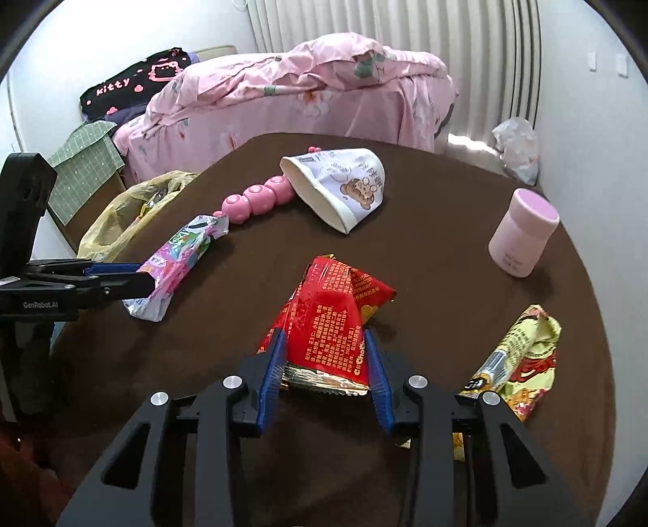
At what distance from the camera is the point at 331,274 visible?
131 mm

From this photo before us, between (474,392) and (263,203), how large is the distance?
8.85 inches

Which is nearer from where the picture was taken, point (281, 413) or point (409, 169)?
point (281, 413)

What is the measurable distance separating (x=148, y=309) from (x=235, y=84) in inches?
27.14

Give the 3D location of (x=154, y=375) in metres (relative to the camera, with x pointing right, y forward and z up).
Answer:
(-0.114, 0.130, -0.069)

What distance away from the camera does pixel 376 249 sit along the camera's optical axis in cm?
20.4

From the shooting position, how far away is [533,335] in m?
0.12

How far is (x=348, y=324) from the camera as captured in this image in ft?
0.38

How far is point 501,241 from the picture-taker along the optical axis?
0.18m

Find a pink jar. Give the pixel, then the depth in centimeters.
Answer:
(523, 231), 15.6 centimeters

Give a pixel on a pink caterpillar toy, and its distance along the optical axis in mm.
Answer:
(259, 199), 226 mm

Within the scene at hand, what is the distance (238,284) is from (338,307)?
0.310ft

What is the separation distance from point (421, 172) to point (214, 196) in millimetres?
268

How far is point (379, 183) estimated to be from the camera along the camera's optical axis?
0.778ft

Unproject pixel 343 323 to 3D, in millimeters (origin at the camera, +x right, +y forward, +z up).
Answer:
(9, 115, -24)

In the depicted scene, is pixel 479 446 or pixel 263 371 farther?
pixel 263 371

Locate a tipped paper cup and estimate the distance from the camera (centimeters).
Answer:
(344,187), 22.1 centimeters

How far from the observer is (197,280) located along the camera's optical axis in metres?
0.18

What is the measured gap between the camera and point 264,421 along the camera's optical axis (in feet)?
0.21

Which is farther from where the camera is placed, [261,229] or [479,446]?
[261,229]

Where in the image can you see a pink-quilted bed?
(284,89)

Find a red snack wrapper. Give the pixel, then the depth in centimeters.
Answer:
[324,312], 11.8 centimeters

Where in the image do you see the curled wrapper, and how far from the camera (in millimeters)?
(178, 256), 174 millimeters
